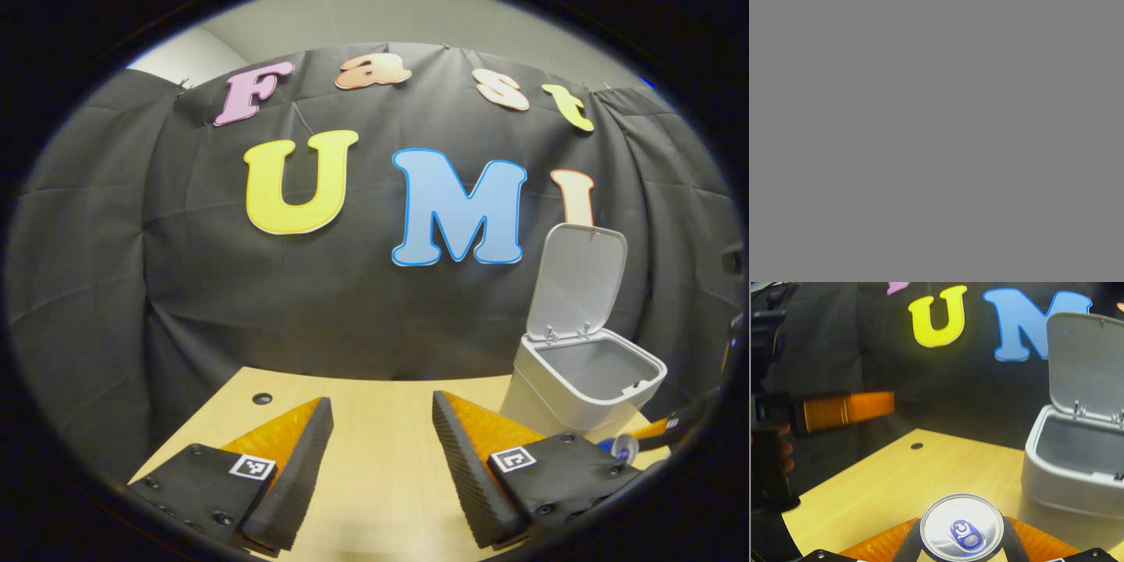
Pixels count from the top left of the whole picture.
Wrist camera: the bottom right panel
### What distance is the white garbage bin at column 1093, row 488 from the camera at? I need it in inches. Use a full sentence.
Relative to the camera, the white garbage bin at column 1093, row 488 sits at a depth of 4.1 in.

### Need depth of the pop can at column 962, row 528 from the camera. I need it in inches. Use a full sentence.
The pop can at column 962, row 528 has a depth from the camera of 4.5 in.

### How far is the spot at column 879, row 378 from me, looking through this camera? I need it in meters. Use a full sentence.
The spot at column 879, row 378 lies at roughly 0.878 m from the camera.

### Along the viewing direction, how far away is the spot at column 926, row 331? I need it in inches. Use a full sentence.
The range from the camera to the spot at column 926, row 331 is 25.6 in.

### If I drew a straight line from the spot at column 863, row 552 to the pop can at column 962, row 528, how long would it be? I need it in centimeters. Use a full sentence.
The distance from the spot at column 863, row 552 to the pop can at column 962, row 528 is 7.5 cm.

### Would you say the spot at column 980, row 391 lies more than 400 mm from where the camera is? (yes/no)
yes

